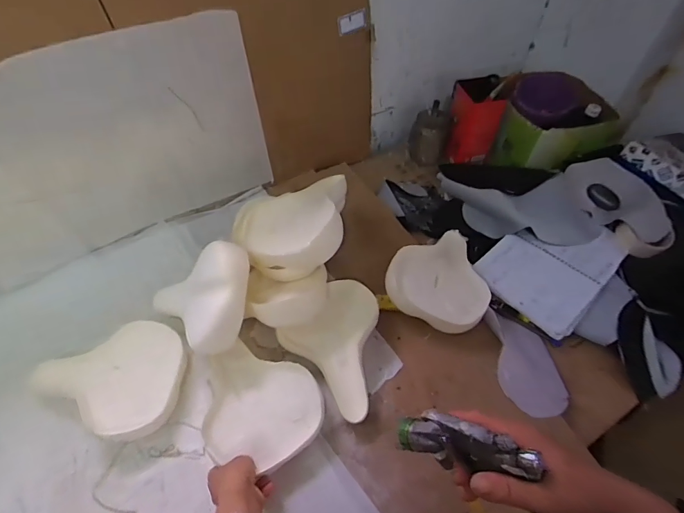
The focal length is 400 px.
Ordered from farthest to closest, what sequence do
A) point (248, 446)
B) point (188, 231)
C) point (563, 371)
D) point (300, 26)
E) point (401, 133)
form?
point (401, 133) > point (188, 231) > point (300, 26) > point (563, 371) > point (248, 446)

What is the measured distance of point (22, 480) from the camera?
25.42 inches

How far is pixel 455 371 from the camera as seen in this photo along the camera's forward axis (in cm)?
70.7

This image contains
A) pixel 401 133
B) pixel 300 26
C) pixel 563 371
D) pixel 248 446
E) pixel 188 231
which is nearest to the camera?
pixel 248 446

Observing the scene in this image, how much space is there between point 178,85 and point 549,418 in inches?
34.42

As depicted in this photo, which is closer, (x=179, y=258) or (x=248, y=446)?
(x=248, y=446)

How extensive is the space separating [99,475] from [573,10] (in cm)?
157.4

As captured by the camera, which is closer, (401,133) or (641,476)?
(641,476)

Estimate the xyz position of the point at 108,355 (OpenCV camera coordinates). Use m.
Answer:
(-0.394, 0.166, 0.672)

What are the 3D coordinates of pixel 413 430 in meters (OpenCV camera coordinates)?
(0.069, 0.166, 0.382)

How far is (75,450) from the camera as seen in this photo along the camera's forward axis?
676 mm

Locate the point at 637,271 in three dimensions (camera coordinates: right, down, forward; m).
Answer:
(0.574, 0.029, 0.776)

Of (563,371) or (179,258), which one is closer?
(563,371)

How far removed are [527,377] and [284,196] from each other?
555 millimetres

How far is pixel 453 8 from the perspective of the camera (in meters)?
1.015

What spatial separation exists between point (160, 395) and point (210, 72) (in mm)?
592

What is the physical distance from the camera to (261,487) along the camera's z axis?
59.3 centimetres

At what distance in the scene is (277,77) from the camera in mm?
904

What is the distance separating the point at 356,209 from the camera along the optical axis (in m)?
0.950

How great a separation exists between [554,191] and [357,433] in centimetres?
68.7

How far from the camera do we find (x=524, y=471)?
316mm

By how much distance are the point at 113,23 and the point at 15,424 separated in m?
0.710

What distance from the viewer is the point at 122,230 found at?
0.886m
